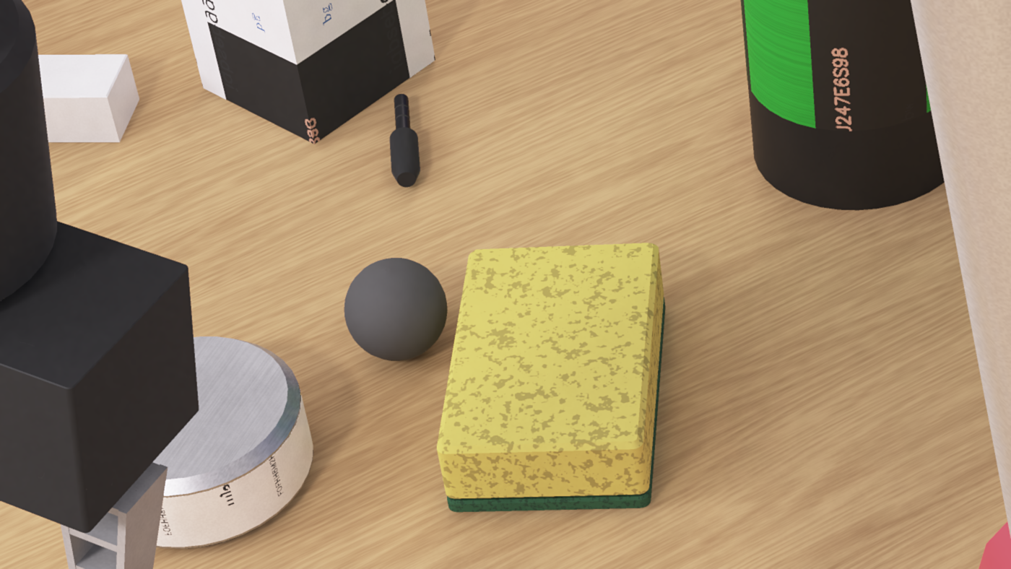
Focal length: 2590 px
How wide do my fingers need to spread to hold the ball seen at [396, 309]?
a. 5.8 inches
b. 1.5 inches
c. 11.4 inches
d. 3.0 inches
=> b. 1.5 inches
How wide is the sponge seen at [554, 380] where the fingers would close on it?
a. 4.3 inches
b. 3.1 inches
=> b. 3.1 inches
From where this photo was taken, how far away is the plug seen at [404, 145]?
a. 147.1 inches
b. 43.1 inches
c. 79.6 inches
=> b. 43.1 inches
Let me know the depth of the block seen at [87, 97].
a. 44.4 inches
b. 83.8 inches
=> a. 44.4 inches
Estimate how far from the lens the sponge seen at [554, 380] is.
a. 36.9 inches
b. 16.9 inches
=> a. 36.9 inches
